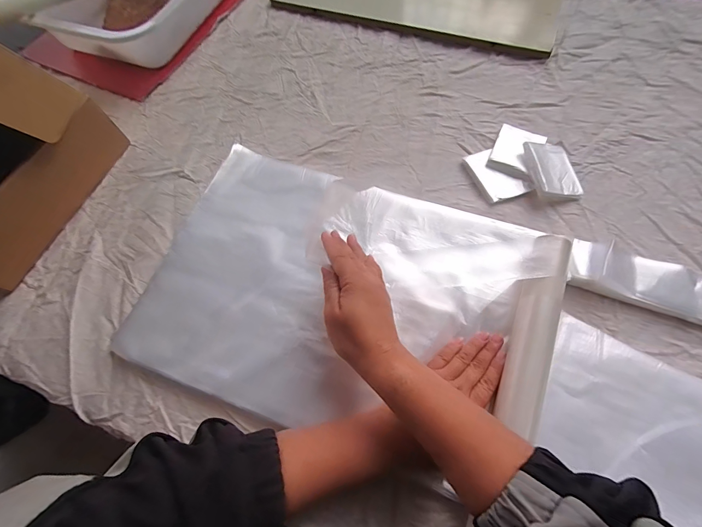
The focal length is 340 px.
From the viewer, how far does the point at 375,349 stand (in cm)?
28.6

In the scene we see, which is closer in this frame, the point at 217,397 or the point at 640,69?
the point at 217,397

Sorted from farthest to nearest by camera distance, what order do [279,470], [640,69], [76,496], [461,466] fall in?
1. [640,69]
2. [279,470]
3. [461,466]
4. [76,496]

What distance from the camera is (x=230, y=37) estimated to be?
60.3cm

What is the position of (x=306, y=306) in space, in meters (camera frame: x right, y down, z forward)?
(-0.050, 0.049, 0.388)

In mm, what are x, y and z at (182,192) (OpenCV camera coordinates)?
(-237, -100, 479)

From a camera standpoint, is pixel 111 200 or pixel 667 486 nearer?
pixel 667 486

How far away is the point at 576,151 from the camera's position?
0.478 m

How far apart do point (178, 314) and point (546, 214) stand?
46.8cm

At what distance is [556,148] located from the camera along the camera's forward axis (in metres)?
0.472

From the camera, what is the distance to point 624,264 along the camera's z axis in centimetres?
38.1

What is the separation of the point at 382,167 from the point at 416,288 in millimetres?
195

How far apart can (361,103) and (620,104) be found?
1.281 feet

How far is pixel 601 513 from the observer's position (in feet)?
0.599

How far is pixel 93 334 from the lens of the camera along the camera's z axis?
15.79 inches

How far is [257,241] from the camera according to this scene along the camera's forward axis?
0.425m

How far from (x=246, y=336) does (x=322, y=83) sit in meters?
0.420

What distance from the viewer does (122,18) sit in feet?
1.860

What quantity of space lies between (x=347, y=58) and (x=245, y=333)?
0.482 metres

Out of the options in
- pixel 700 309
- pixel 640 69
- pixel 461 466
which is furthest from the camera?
pixel 640 69

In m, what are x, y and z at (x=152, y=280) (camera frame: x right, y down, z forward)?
(-0.246, 0.021, 0.424)

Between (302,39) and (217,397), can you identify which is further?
(302,39)

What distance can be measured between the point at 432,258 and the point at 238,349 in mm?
241
